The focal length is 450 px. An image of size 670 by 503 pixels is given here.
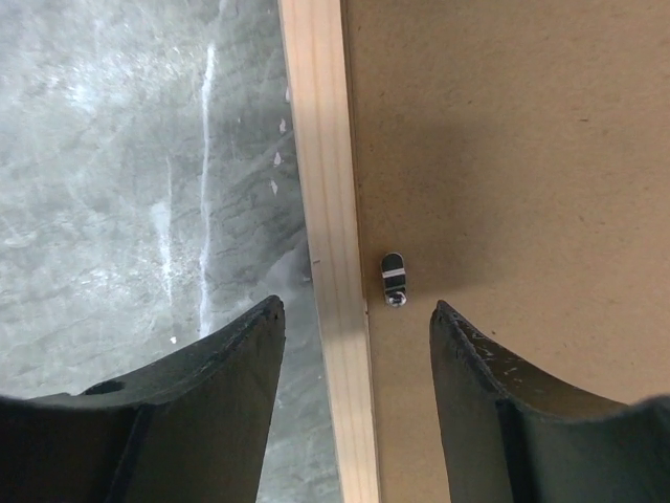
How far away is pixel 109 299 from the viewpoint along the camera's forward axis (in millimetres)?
157

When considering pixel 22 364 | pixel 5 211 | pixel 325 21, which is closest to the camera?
pixel 325 21

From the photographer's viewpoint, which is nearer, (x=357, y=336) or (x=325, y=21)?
(x=325, y=21)

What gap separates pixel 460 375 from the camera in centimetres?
9.2

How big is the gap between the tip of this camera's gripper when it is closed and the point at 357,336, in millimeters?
19

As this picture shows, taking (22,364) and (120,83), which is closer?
(120,83)

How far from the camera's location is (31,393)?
0.168 metres

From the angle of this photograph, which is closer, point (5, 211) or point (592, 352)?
point (5, 211)

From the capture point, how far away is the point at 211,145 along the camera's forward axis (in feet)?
0.461

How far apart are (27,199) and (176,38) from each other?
65mm

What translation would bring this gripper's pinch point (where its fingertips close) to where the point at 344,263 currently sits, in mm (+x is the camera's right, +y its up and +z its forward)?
(-4, 14, 3)

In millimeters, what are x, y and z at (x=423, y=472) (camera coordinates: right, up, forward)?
(42, -104, 208)

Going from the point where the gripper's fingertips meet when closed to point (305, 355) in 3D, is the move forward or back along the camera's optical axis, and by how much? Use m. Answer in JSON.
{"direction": "forward", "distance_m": 0.029}

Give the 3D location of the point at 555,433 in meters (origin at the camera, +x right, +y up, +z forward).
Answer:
(0.023, -0.019, 0.044)

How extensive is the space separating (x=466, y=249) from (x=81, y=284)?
13.2 cm

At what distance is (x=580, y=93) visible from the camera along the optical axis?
0.144 m

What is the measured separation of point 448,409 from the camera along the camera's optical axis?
0.106 m

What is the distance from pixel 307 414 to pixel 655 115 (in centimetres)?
17.5

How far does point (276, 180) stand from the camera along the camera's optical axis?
0.148 meters

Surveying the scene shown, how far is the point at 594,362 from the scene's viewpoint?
0.634ft

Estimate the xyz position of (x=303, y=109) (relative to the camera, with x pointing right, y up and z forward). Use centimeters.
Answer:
(-0.9, 4.0, 13.0)

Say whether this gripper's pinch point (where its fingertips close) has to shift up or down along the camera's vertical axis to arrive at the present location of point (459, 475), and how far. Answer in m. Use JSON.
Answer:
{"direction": "down", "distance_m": 0.029}

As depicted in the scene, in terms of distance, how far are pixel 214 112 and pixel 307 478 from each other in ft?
0.533

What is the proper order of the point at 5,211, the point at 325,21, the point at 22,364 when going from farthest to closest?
1. the point at 22,364
2. the point at 5,211
3. the point at 325,21

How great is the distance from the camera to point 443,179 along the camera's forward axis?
0.153 m

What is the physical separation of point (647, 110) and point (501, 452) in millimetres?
145

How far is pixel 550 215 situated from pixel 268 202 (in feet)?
0.335
